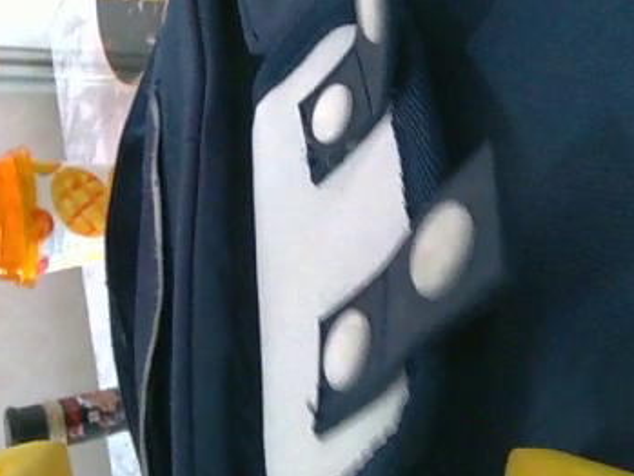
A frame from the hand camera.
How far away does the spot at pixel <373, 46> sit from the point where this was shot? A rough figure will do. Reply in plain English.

Along the camera's viewing axis, the spot at pixel <373, 46> is 6 inches out.

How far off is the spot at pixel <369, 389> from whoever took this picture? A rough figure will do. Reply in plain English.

The z-distance from the camera to the spot at pixel <369, 389> is 5 inches.

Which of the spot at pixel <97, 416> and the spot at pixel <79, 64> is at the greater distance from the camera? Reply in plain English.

From the camera's viewpoint, the farther of the spot at pixel <97, 416> and the spot at pixel <79, 64> is the spot at pixel <79, 64>.

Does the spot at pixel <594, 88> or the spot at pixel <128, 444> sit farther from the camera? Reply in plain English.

Of the pair the spot at pixel <594, 88> and the spot at pixel <128, 444>, the one farther out is the spot at pixel <128, 444>.

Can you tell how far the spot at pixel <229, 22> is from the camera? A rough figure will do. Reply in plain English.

From the lens, the spot at pixel <229, 22> is about 9 inches away.

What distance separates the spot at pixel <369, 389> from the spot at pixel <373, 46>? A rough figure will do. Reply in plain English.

The straight-line distance between the spot at pixel <369, 389> and the spot at pixel <373, 46> is 3 inches.

